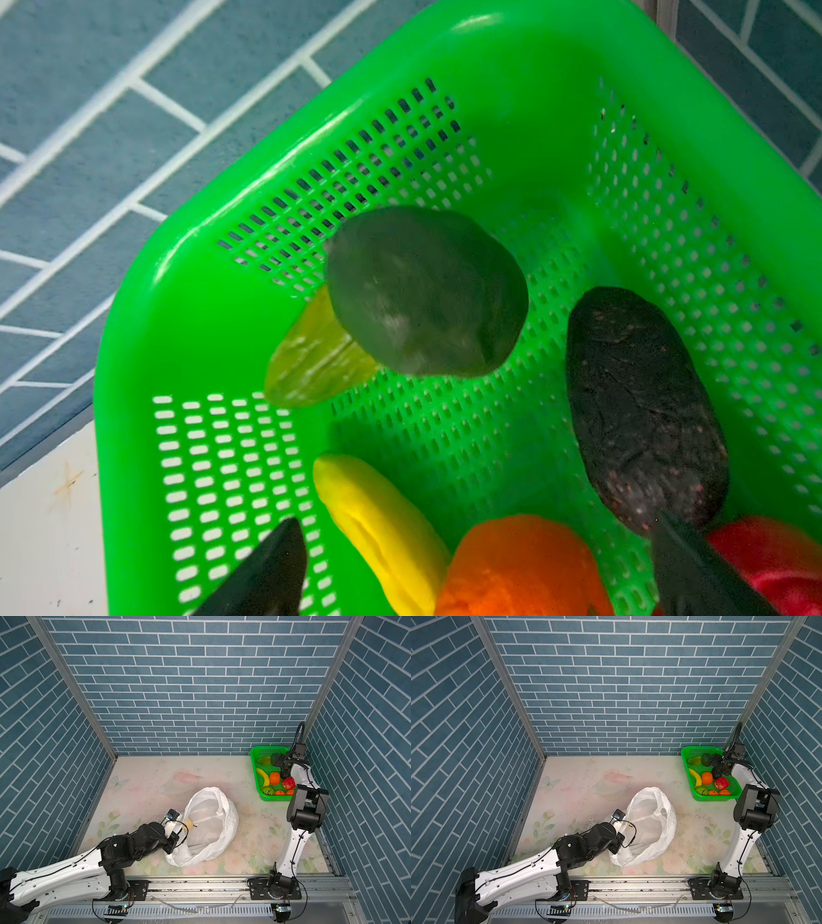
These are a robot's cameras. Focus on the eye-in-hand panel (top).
alignment move for the basket @ x=510, y=31? A rough figure will do.
2 cm to the right, 10 cm up
Distance the end effector must still advance to draw level with the basket @ x=510, y=31? A rough figure will do.
13 cm
